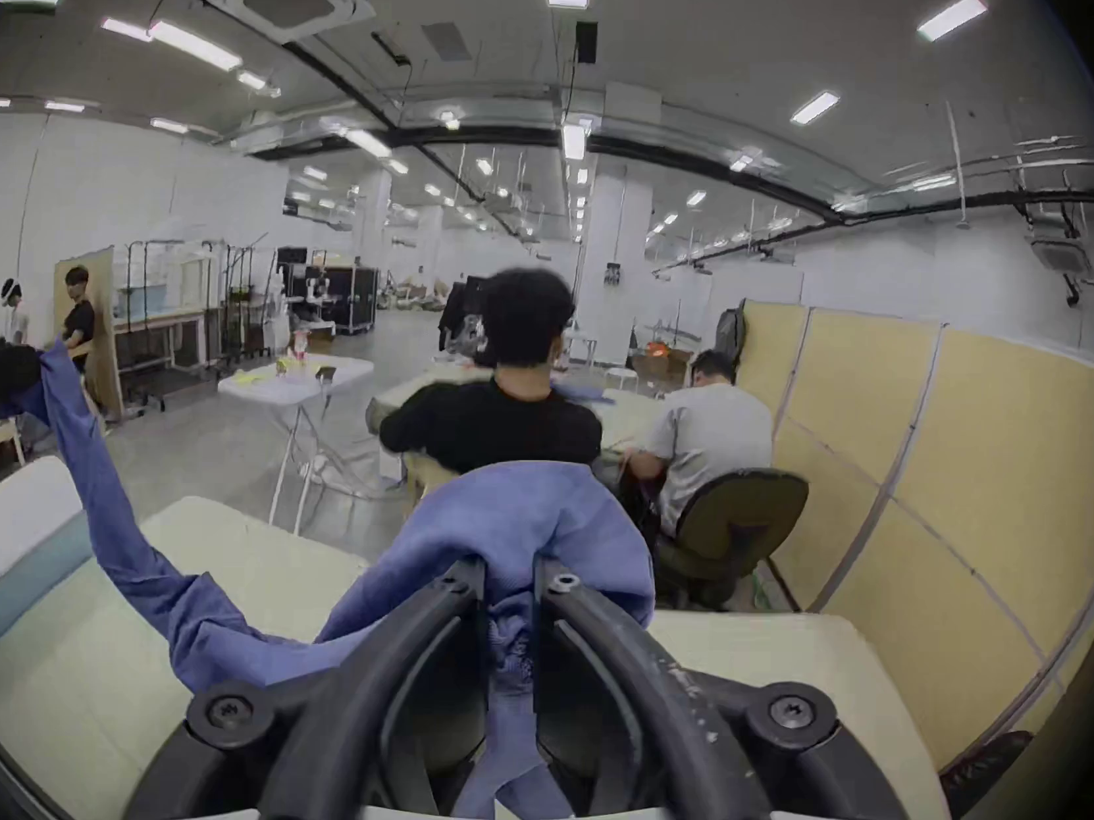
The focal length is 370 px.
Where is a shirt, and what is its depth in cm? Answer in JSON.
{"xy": [472, 425], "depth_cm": 81.5}
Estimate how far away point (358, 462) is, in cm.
217.5
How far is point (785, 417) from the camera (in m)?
1.759
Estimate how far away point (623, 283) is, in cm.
564.4
